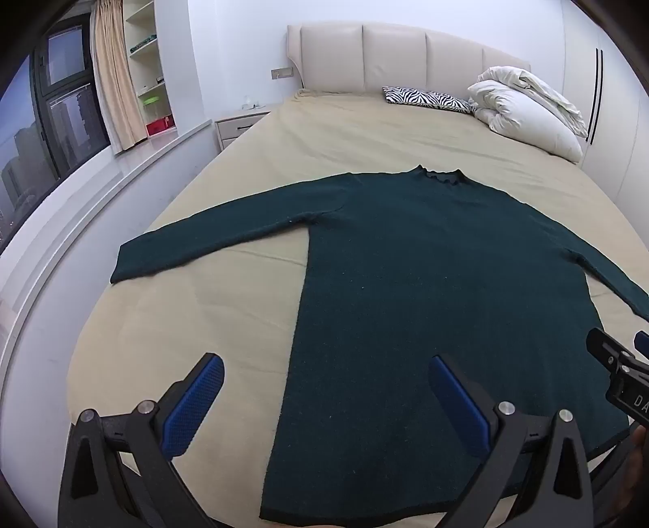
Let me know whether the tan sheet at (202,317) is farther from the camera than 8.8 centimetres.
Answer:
Yep
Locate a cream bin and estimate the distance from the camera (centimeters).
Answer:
Can't see any cream bin
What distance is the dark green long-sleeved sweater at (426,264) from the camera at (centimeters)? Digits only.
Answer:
24.6
